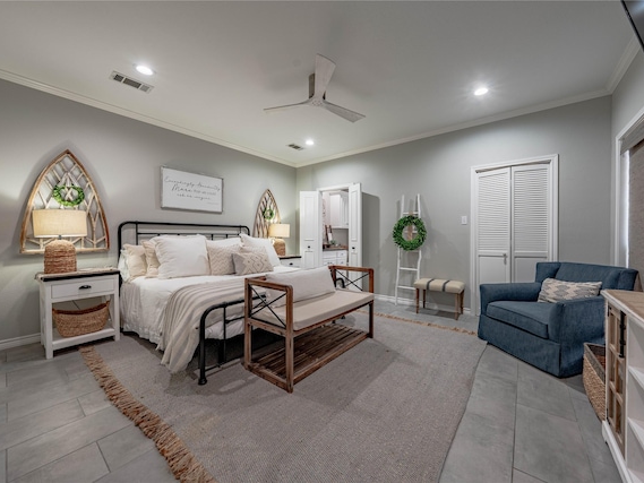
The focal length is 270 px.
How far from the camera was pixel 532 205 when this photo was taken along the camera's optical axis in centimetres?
324

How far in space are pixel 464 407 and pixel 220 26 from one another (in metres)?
3.20

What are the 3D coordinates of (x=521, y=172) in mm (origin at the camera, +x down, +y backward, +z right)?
(-869, -3307, 2521)

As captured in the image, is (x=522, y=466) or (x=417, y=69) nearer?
(x=522, y=466)

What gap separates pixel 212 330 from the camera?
218 centimetres

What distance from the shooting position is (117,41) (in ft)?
7.27

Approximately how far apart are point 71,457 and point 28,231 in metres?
2.50

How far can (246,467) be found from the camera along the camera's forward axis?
4.25 ft

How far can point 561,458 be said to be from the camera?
4.26 ft

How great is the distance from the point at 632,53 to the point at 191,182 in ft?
16.1

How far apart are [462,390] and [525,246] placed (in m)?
2.31

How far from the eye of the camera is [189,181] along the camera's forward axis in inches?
157

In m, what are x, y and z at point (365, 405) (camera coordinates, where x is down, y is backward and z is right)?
(1.08, -1.75, 0.29)

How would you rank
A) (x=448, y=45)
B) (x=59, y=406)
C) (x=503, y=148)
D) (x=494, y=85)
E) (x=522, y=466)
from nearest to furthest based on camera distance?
(x=522, y=466) → (x=59, y=406) → (x=448, y=45) → (x=494, y=85) → (x=503, y=148)

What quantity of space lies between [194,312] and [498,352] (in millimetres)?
2739

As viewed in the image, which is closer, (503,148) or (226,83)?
(226,83)

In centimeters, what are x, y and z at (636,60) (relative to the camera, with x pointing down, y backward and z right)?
(-150, -214, 262)

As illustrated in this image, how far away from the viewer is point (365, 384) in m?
2.00

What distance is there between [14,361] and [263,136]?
12.0ft

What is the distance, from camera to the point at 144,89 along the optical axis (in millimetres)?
2961

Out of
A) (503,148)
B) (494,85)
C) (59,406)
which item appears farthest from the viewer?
(503,148)

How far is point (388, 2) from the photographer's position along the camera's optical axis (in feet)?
5.88

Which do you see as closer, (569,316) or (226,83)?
(569,316)
